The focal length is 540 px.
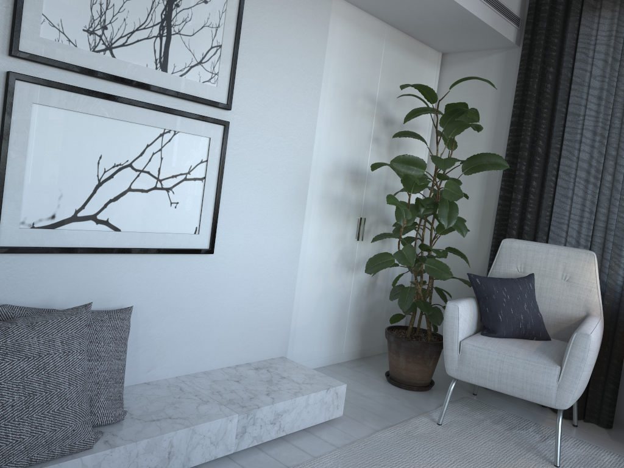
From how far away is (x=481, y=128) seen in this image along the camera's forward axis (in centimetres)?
257

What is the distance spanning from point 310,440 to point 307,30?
5.56 ft

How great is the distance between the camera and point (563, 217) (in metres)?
2.74

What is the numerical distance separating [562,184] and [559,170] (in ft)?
0.23

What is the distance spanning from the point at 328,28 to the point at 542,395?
1.80 meters

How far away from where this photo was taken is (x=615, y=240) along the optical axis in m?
2.54

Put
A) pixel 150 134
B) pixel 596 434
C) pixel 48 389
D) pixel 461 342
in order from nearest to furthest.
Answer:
pixel 48 389
pixel 150 134
pixel 461 342
pixel 596 434

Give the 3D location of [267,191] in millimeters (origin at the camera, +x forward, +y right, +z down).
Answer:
(2318, -190, -91)

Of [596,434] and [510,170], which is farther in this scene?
[510,170]

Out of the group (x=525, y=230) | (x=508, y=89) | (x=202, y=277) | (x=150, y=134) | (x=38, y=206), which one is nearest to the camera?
(x=38, y=206)

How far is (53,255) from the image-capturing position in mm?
1695

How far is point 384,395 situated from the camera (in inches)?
103

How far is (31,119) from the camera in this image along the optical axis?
159 cm

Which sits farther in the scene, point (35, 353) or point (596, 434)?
point (596, 434)

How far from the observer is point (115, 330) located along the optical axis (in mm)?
1730

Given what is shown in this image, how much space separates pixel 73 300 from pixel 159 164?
0.53 metres

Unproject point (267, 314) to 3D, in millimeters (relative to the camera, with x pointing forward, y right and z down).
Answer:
(2403, -199, 453)

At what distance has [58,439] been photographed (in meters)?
1.39

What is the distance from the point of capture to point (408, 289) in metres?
2.66

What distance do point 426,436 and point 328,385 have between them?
445mm

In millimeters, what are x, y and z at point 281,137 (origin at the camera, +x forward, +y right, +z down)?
(2337, -133, -324)

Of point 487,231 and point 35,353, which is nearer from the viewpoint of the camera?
point 35,353

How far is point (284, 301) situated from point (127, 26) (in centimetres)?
133
